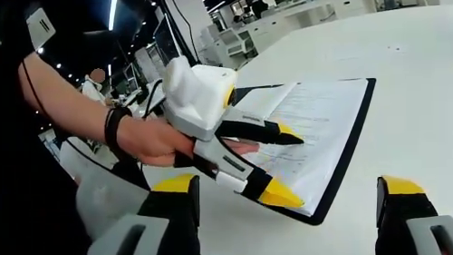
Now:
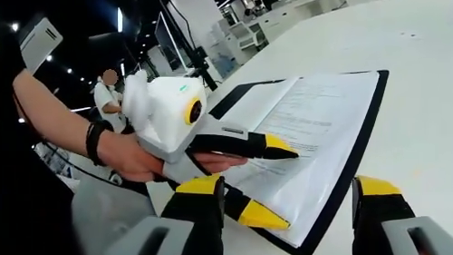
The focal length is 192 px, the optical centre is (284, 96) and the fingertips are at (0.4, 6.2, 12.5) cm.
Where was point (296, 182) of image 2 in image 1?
[303, 165]
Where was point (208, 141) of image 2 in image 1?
[231, 126]
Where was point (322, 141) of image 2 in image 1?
[323, 133]
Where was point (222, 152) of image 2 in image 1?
[238, 139]
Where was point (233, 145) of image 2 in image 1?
[251, 131]
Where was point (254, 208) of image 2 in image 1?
[274, 185]
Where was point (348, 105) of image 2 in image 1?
[342, 106]
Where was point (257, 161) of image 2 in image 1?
[269, 147]
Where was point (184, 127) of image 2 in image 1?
[221, 109]
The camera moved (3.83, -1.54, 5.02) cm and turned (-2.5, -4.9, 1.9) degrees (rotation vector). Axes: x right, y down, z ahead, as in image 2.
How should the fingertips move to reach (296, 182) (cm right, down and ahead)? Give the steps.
In image 1: (303, 165)
Lens distortion: small
Without the rotation = (303, 165) rotated by (2.5, 4.9, -1.9) degrees = (322, 156)
Disparity in x = 322 − 296 = 26 px
Pixels from centre = 322 − 284 = 38 px
Depth = (focal length × move right − pixels from centre × move ahead) ÷ disparity = (192 × 3.83 − 38 × 5.02) ÷ 26 = (735.36 − 190.76) ÷ 26 = 544.6 ÷ 26 = 20.9 cm
Right of the camera ≈ 1.3 cm
Down from the camera ≈ 10.1 cm
Offset = (right, down, depth) − fingertips = (1.3, 10.1, 20.9) − (0.4, 6.2, 12.5) = (0.9, 3.9, 8.4) cm
If I closed now, would that point be between the fingertips? no
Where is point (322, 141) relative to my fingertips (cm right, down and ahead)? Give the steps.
In image 1: (323, 133)
Lens distortion: small
Without the rotation = (323, 133) rotated by (2.5, 4.9, -1.9) degrees = (341, 123)
Disparity in x = 341 − 322 = 19 px
Pixels from centre = 341 − 284 = 57 px
Depth = (focal length × move right − pixels from centre × move ahead) ÷ disparity = (192 × 3.83 − 57 × 5.02) ÷ 19 = (735.36 − 286.14) ÷ 19 = 449.22 ÷ 19 = 23.6 cm
Right of the camera ≈ 4.9 cm
Down from the camera ≈ 5.7 cm
Offset = (right, down, depth) − fingertips = (4.9, 5.7, 23.6) − (0.4, 6.2, 12.5) = (4.5, -0.5, 11.1) cm
If I closed now, would that point be between the fingertips? no
